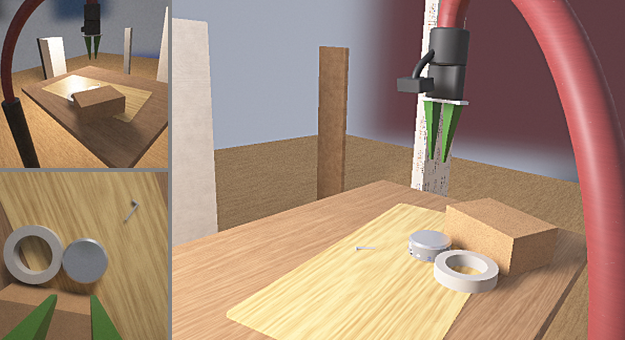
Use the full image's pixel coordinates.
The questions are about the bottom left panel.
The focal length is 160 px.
Which direction along each gripper axis, and how far, to get the fingertips on the hex key?
(A) right: 10 centimeters, up: 8 centimeters and forward: 19 centimeters (B) right: 10 centimeters, down: 8 centimeters and forward: 19 centimeters (C) left: 10 centimeters, up: 8 centimeters and forward: 19 centimeters (D) left: 10 centimeters, down: 8 centimeters and forward: 19 centimeters
=> (A) right: 10 centimeters, up: 8 centimeters and forward: 19 centimeters
After a 9 centimeters push forward along its pointing axis, is the end effector still shy of the can?
(A) Yes (B) No
=> (A) Yes
What advance is still needed to bring the fingertips level with the roll of tape?
(A) 18 centimeters (B) 39 centimeters
=> (A) 18 centimeters
How much should the claw move across and up or down to aim at the box?
(A) left: 9 centimeters and down: 7 centimeters (B) right: 9 centimeters and up: 7 centimeters (C) left: 9 centimeters and up: 7 centimeters (D) right: 9 centimeters and down: 7 centimeters
=> (A) left: 9 centimeters and down: 7 centimeters
Robot self-check: advance 30 centimeters in gripper direction; still short of the box?
(A) Yes (B) No
=> (B) No
Does the end effector need a leftward or rightward shift to align with the roll of tape?
(A) right (B) left
=> (B) left
